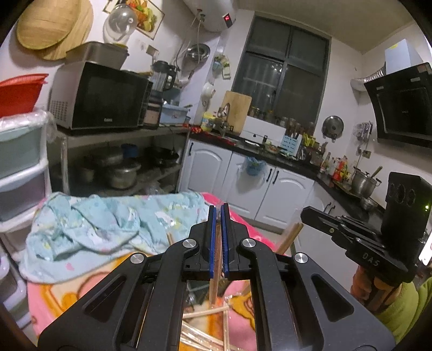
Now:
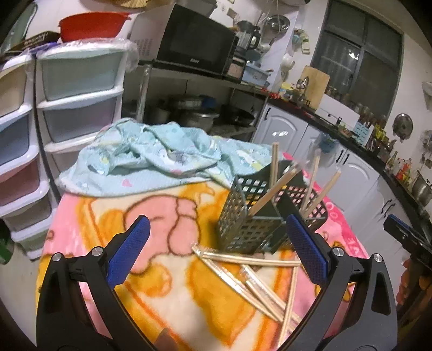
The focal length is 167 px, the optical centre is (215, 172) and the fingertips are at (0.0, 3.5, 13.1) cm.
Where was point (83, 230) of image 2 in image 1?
[54, 313]
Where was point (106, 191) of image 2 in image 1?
[57, 278]
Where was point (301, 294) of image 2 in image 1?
[236, 330]
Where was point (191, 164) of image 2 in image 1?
[115, 240]
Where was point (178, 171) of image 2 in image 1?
[106, 249]
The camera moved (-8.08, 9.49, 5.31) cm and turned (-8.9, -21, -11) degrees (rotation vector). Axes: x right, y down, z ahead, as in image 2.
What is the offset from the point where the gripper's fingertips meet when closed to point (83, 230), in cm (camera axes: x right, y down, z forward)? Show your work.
Same point in image 1: (54, 313)
Lens distortion: too large to triangulate
Estimated depth ~ 19.9 cm
Right of the camera ~ -22.1 cm
Down from the camera ~ 9.8 cm
Offset = (right, down, depth) - fingertips = (-22.1, 9.8, 19.9) - (0.0, 3.5, 13.1) = (-22.1, 6.3, 6.8) cm
Between the fingers? no
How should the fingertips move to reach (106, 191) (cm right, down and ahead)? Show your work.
Same point in image 1: (57, 278)
Lens distortion: too large to triangulate
Estimated depth ~ 27.4 cm
Right of the camera ~ -21.3 cm
Down from the camera ~ 3.8 cm
Offset = (right, down, depth) - fingertips = (-21.3, 3.8, 27.4) - (0.0, 3.5, 13.1) = (-21.3, 0.3, 14.3) cm
Between the fingers? no
